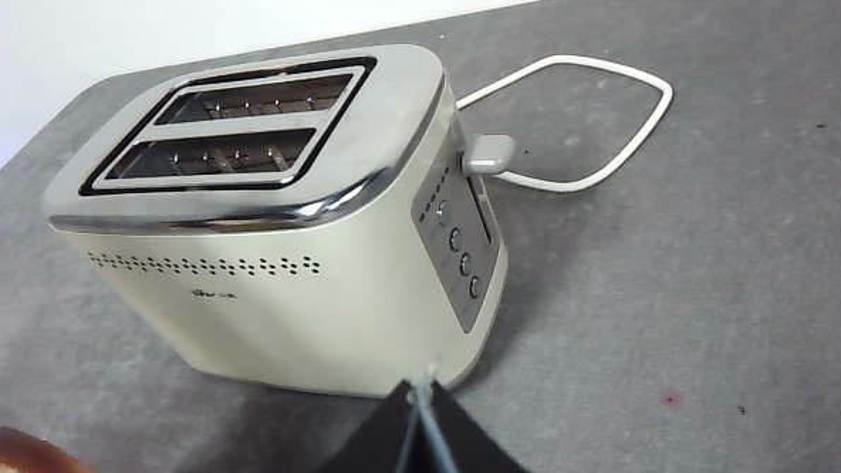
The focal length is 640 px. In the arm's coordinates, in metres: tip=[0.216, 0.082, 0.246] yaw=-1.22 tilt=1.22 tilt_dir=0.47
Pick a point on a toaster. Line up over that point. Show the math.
Toaster: at (270, 233)
Where the gripper would land: below the picture
Offset right in the picture ≈ -0.100 m
Offset up in the picture ≈ 0.156 m
Picture right, in the arm's axes = (cos(yaw), sin(yaw)) = (cos(-1.22), sin(-1.22)) = (0.344, -0.939)
Picture up, in the arm's axes = (-sin(yaw), cos(yaw)) = (0.939, 0.344)
Move = offset right × picture right + offset up × picture up = -0.100 × (0.344, -0.939) + 0.156 × (0.939, 0.344) = (0.112, 0.148) m
Goal = tip + move = (0.216, 0.082) + (0.112, 0.148) = (0.328, 0.230) m
Length of the move = √(0.112² + 0.148²) = 0.186 m
Lined up before the move (within 0.02 m)? 0.186 ≥ 0.02, so no
